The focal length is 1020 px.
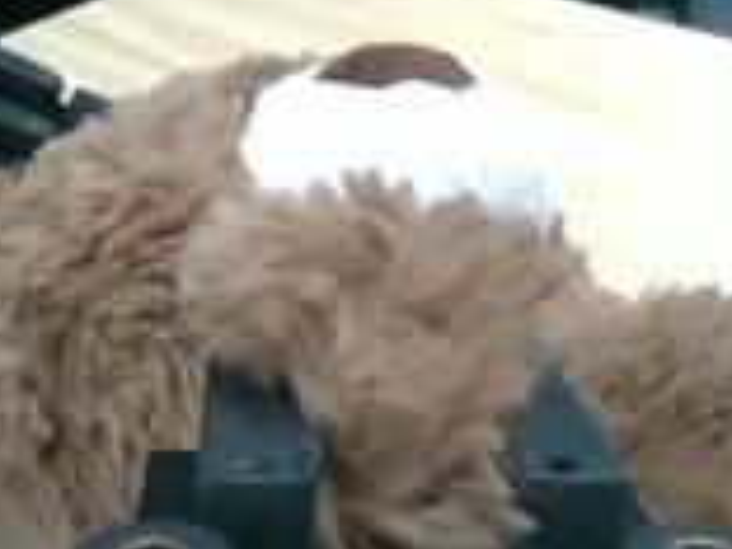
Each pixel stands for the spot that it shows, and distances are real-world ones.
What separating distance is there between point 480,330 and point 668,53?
39.7 centimetres

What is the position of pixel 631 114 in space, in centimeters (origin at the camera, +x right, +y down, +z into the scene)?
(10.3, -6.2, 41.7)

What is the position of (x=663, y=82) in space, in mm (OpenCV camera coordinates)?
(121, -79, 437)

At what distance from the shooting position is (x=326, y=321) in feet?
0.302

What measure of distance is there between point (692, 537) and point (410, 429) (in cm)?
2.3

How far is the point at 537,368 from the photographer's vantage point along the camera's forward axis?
94 millimetres

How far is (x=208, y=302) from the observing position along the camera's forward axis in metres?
0.094

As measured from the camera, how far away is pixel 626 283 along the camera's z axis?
327 mm

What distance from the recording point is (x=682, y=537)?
2.99 inches

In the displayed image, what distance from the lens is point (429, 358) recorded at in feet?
0.297

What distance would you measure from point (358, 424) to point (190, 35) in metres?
0.466

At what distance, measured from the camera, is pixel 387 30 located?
0.504 meters

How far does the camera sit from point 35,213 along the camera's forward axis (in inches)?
7.02

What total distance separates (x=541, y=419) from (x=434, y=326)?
0.54 inches

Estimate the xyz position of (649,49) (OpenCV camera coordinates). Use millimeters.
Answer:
(123, -98, 464)

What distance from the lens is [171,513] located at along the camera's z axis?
0.274 ft
